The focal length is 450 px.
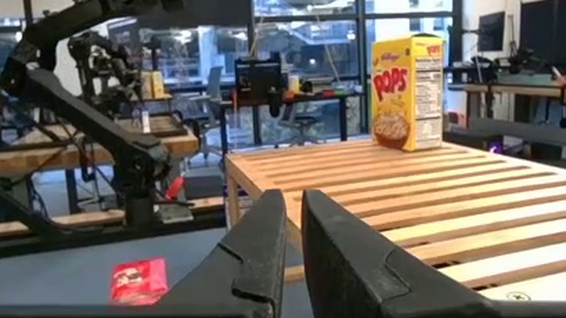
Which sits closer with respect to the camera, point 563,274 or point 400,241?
point 563,274

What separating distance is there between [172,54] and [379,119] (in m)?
3.695

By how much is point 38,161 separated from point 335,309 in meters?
1.811

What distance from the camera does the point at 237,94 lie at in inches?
152.55

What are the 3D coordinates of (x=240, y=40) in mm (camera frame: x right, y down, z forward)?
(-399, -1086, 4077)

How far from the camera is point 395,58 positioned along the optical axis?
19.66 inches

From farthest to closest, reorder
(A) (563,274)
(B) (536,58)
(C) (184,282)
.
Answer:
(B) (536,58) → (A) (563,274) → (C) (184,282)

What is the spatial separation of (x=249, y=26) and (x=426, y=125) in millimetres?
3807

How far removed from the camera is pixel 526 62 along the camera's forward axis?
3.985 meters

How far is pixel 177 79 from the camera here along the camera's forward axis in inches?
156.66

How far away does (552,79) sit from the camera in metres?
3.627

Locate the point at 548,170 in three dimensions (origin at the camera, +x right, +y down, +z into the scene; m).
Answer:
(0.232, 0.010, 0.408)

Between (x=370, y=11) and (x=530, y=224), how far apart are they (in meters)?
4.587

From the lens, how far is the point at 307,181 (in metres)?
0.396

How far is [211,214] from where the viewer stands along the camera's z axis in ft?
2.803

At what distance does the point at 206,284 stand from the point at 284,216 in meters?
0.031

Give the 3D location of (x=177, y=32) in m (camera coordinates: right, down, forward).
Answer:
(-0.946, -1.135, 3.941)

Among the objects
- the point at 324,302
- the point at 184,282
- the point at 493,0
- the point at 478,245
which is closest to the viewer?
the point at 184,282

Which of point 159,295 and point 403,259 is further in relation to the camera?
point 159,295

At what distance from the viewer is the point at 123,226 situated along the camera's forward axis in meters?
0.806

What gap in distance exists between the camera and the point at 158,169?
73.7 cm

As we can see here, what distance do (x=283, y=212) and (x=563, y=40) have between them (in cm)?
477.4

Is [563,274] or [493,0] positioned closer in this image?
[563,274]
